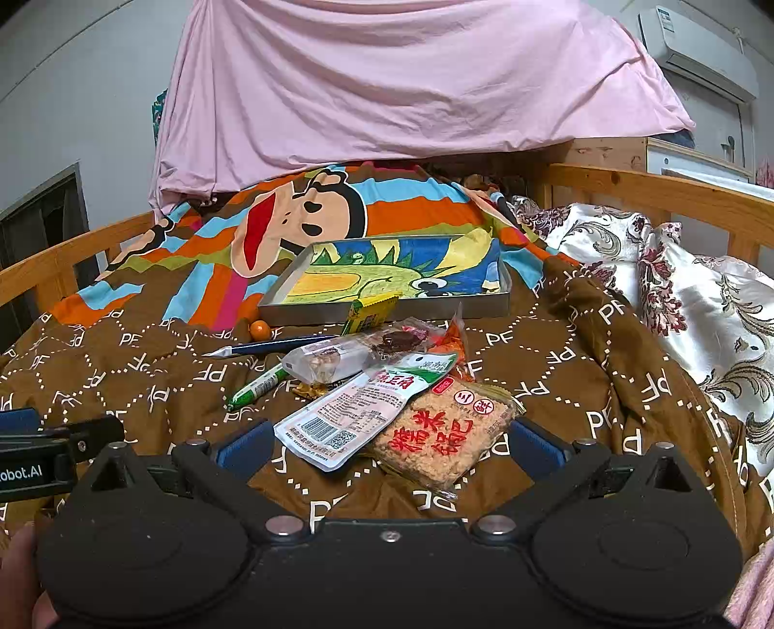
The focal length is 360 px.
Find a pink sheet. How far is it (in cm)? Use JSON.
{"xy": [387, 82], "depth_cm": 74.6}
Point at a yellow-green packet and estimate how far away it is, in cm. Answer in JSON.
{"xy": [369, 312], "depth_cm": 36.4}
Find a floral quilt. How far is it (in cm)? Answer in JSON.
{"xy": [701, 290], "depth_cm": 25.7}
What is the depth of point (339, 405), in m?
0.311
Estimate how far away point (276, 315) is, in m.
0.490
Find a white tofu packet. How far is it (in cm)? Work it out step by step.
Location: (360, 404)
Edge pixels: (294, 454), (456, 355)
Size in pixels = sqrt((456 - 294)^2 + (454 - 355)^2) = 190 px
Physical size: about 15.9 cm
Depth = focal length * physical size / size in pixels = 360 * 15.9 / 190 = 30.1 cm
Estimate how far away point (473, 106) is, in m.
0.714
